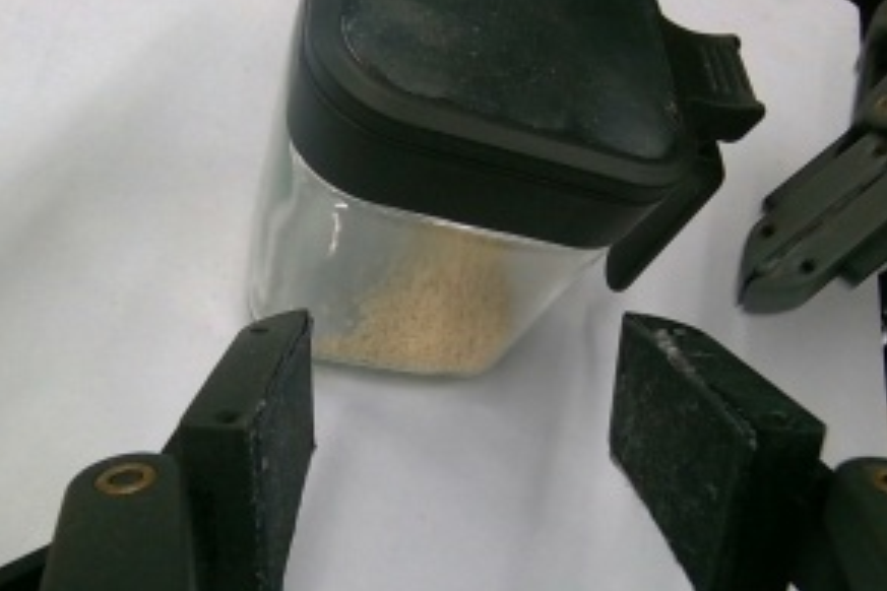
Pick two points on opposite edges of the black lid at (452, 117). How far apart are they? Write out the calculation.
True span ≈ 7.4 cm
Edges: (288, 117), (687, 117)
Span in the image = 687 − 288 = 399 px
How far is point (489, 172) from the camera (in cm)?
11.0
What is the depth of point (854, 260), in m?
0.147
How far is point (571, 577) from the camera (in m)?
0.171
